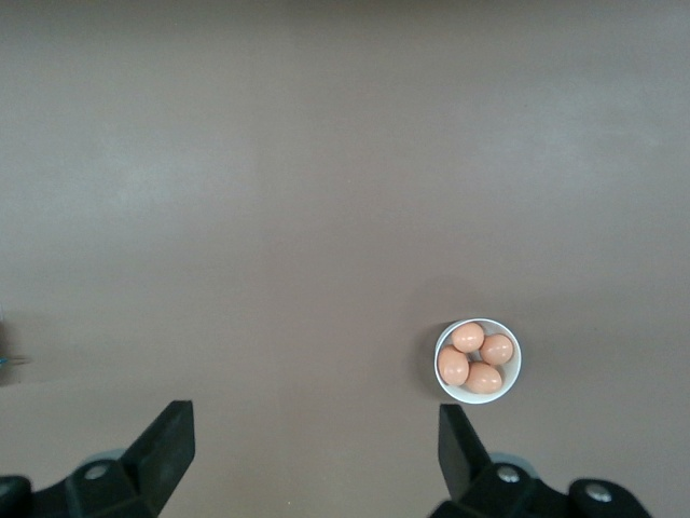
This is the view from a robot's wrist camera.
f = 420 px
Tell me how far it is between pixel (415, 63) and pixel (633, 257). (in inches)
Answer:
roughly 16.4 inches
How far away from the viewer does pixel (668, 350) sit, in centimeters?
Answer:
Its depth is about 61.2 centimeters.
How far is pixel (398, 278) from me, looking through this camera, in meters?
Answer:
It's 0.593 meters away.
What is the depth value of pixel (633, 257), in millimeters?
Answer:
It's about 597 millimeters away.
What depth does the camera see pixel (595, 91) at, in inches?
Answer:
The camera is 22.5 inches from pixel (595, 91).
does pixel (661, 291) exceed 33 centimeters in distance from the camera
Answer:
Yep
